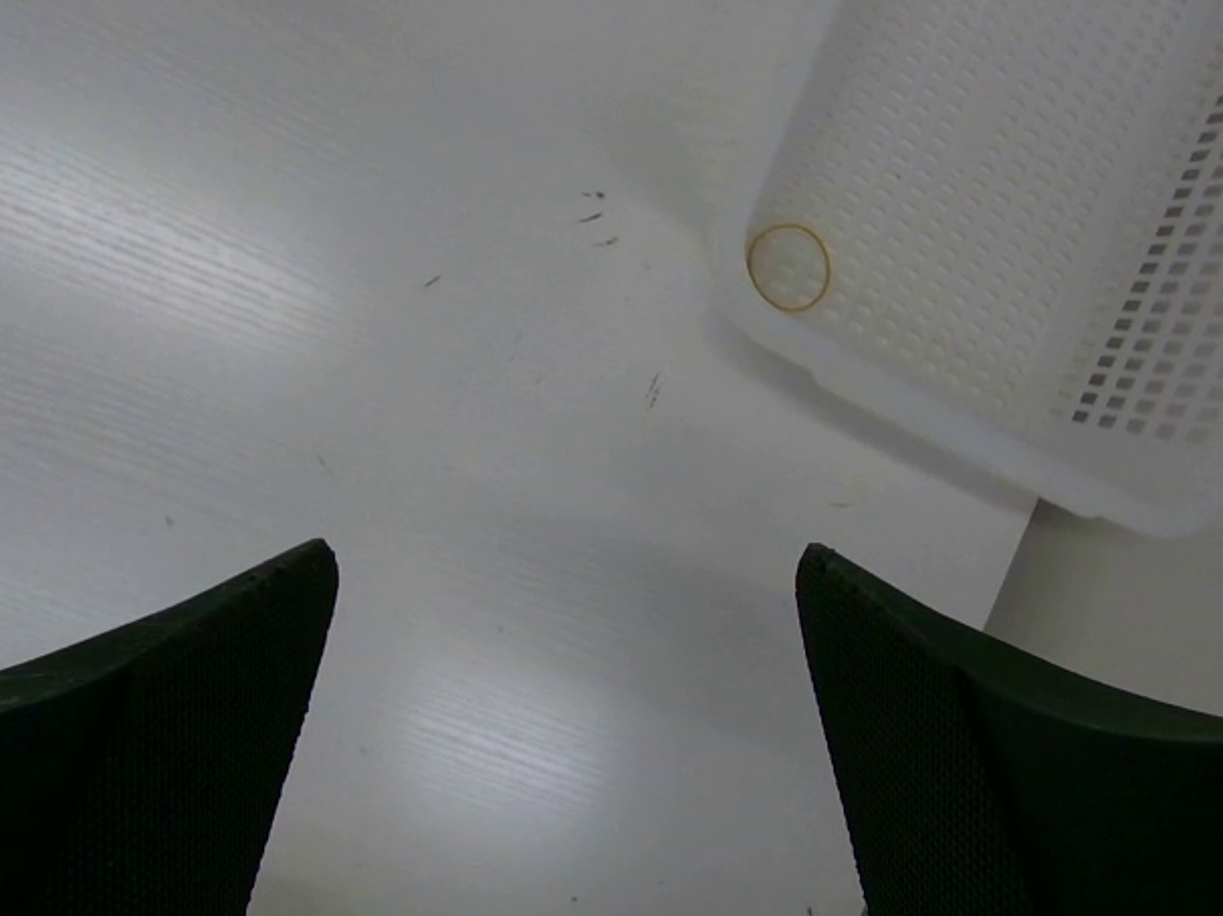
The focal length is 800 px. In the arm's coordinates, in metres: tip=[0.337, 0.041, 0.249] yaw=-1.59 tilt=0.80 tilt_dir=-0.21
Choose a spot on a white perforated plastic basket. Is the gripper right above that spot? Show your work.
White perforated plastic basket: pixel (995, 150)
Where the gripper would land: (490, 454)
Gap right in the picture ~ 0.261 m
Gap up in the picture ~ 0.156 m
Picture right, in the arm's axes = (cos(yaw), sin(yaw)) = (cos(-1.59), sin(-1.59)) = (-0.019, -1.000)
Picture up, in the arm's axes = (-sin(yaw), cos(yaw)) = (1.000, -0.019)
Move = gap right * picture right + gap up * picture up = 0.261 * (-0.019, -1.000) + 0.156 * (1.000, -0.019) = (0.151, -0.264) m
Goal = tip + move = (0.337, 0.041) + (0.151, -0.264) = (0.488, -0.223) m
Distance to move = sqrt(0.151**2 + (-0.264)**2) = 0.304 m
Lined up (within 0.02 m)? 0.304 >= 0.02, so no
